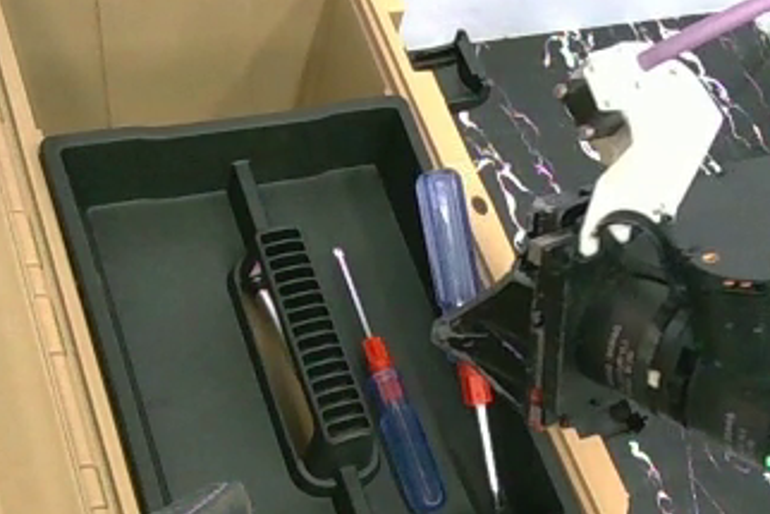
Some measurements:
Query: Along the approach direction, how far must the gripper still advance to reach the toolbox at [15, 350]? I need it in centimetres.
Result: 19.5
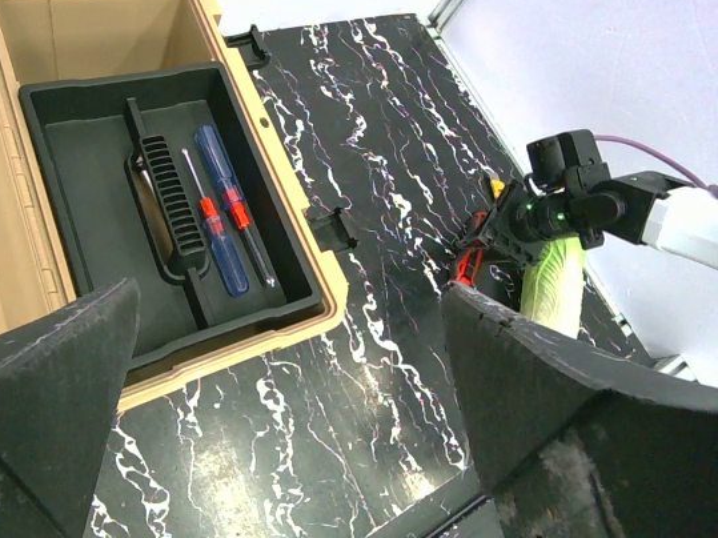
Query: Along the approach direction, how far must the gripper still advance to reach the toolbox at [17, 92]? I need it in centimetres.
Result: 31.3
